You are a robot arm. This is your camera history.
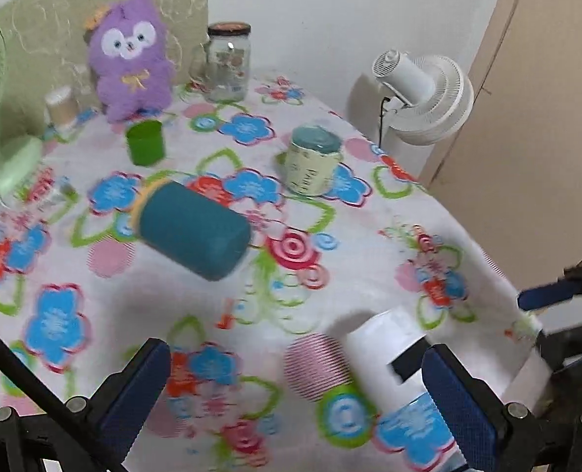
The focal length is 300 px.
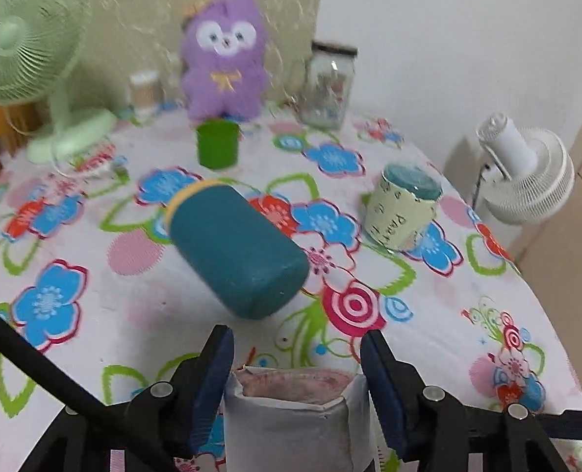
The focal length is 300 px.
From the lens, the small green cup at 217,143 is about 327 mm away.
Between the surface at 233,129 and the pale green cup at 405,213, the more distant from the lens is the surface at 233,129.
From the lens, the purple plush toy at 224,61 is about 399 mm away.
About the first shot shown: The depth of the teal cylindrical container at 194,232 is 249 mm.
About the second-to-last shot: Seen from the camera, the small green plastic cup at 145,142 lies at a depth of 341 mm.
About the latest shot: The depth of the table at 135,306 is 206 mm.
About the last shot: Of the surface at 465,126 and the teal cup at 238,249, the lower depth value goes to the teal cup at 238,249.
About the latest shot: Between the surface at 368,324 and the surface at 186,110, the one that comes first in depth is the surface at 368,324.
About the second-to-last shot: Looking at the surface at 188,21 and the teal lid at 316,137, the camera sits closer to the teal lid at 316,137.
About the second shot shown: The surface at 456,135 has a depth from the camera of 708 mm.
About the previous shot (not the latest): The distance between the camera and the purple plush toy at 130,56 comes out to 371 mm.
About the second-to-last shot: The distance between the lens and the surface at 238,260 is 278 mm.
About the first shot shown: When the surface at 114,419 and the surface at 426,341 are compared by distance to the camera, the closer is the surface at 114,419.
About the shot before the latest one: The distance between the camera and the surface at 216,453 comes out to 181 mm.
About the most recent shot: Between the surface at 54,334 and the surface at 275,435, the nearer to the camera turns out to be the surface at 275,435.
